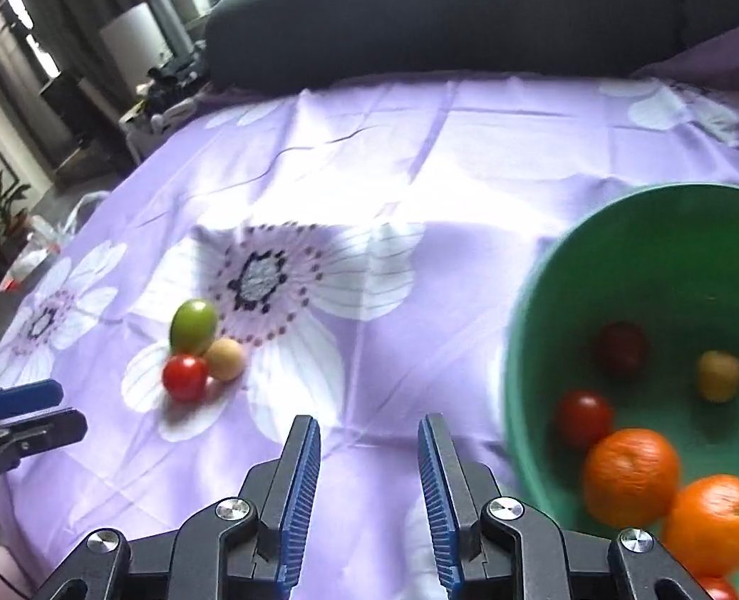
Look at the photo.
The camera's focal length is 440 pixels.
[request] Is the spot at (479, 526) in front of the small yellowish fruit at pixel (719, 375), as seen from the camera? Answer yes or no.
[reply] Yes
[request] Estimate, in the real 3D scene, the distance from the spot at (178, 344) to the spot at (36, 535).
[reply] 6.6 inches
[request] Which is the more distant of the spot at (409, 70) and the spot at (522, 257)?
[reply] The spot at (409, 70)
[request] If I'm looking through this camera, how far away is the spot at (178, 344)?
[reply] 11.1 inches
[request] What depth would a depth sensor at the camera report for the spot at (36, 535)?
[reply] 7.2 inches
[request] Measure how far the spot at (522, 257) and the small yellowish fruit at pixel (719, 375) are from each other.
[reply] 4.9 inches
